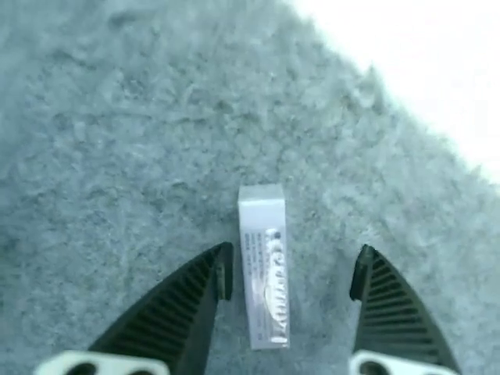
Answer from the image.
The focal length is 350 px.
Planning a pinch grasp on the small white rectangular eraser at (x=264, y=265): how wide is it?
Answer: 0.6 inches
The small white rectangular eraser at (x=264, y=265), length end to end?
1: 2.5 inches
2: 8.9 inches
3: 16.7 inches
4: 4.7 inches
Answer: 1
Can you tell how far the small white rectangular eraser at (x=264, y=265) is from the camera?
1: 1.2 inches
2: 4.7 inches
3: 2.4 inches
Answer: 2
